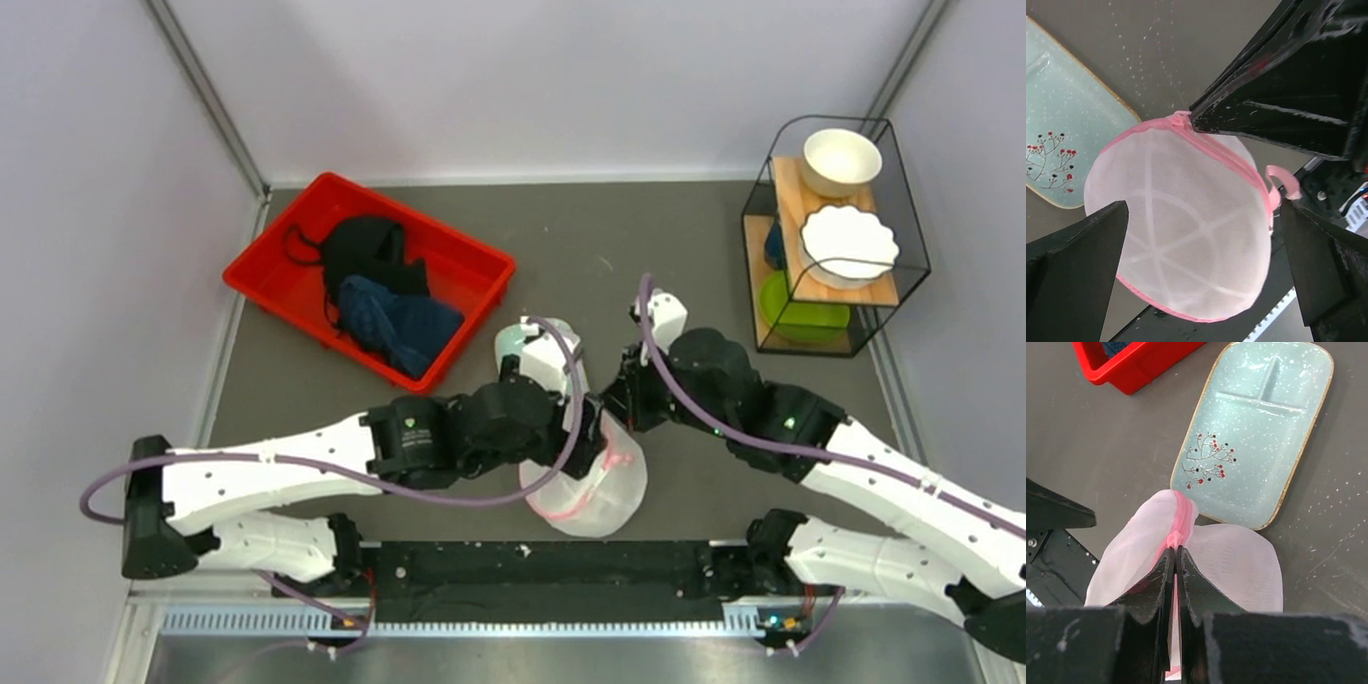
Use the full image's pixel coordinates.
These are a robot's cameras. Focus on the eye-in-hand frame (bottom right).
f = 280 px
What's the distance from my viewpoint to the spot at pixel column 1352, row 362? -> 12.5 inches
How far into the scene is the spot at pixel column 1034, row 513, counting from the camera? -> 6.1 inches
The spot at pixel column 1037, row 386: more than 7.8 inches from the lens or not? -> yes
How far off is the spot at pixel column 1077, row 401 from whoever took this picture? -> 17.7 inches
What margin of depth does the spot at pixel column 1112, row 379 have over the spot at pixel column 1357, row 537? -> 2.5 inches
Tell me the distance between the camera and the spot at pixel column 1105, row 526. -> 15.9 inches
